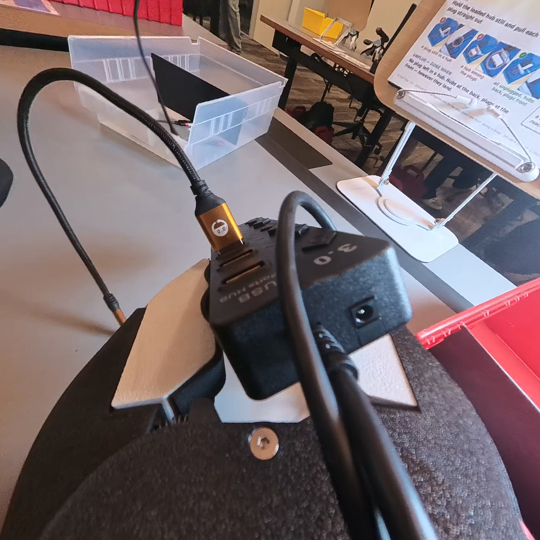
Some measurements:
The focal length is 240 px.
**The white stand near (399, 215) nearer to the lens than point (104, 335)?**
No

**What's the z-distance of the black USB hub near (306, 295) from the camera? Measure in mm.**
About 51 mm

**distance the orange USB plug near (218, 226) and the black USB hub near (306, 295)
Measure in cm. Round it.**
About 7 cm

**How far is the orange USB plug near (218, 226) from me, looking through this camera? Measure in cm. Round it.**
About 11 cm

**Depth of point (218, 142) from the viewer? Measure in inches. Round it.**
About 15 in

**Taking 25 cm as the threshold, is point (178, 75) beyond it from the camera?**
Yes

